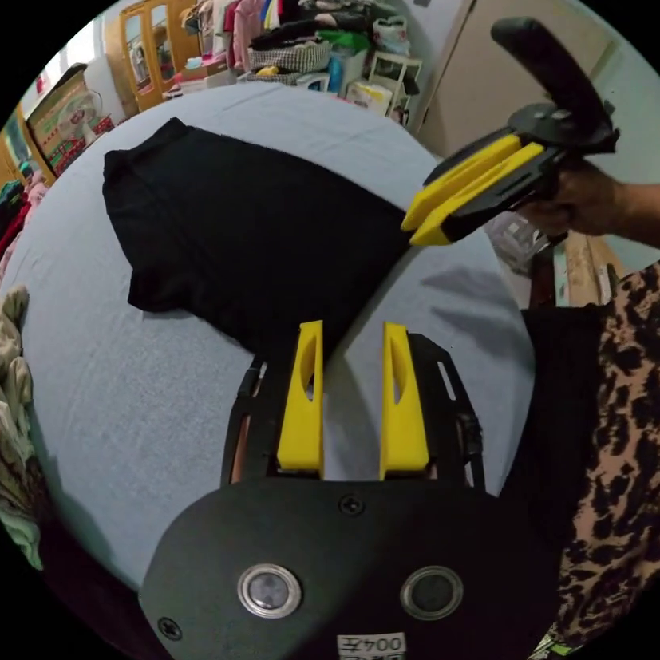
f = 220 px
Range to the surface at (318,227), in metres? Maybe 0.202 metres.
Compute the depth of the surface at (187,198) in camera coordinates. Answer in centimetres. Looks like 21.2 centimetres.
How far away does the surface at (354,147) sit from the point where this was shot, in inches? The depth is 10.7 inches.
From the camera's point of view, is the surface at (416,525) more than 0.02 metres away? Yes
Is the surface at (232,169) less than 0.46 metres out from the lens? Yes
